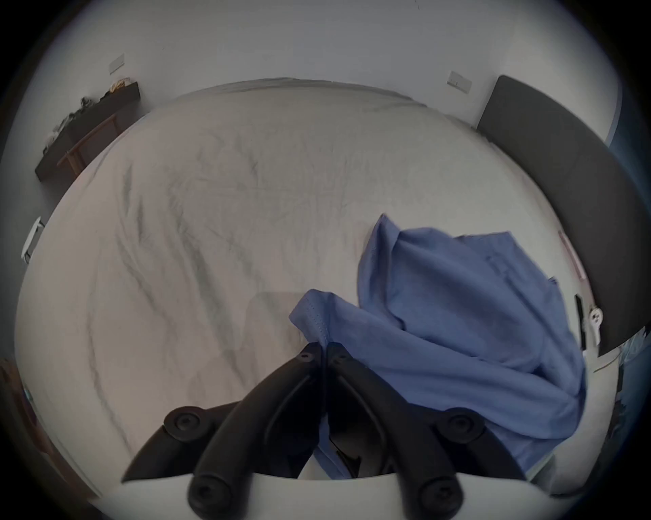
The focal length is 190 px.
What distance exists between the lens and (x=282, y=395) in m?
0.06

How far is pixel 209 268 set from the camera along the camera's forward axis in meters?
0.14

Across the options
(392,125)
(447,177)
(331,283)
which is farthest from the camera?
(392,125)

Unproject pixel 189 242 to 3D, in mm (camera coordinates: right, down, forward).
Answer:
(-122, -16, 146)

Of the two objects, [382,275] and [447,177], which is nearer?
[382,275]

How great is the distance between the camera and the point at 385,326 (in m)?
0.14

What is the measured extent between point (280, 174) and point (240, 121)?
0.24m

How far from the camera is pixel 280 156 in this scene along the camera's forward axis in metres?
0.23

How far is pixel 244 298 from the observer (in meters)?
0.13

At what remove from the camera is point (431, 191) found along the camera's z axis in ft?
0.77

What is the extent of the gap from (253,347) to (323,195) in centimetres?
15.7

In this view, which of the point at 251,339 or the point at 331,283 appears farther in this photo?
the point at 331,283

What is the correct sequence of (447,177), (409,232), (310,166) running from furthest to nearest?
(447,177) → (310,166) → (409,232)

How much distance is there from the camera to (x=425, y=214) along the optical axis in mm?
203

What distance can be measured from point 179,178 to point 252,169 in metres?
0.10

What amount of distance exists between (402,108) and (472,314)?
751 mm

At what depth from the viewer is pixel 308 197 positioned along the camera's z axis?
19.0 centimetres

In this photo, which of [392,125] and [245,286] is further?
[392,125]

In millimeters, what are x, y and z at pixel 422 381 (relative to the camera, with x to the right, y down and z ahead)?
(83, 103, 131)

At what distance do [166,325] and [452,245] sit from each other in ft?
0.93

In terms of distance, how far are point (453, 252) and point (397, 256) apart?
75 mm

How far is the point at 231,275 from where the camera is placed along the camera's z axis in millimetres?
137

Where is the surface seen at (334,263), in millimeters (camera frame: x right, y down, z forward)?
(7, 2, 154)
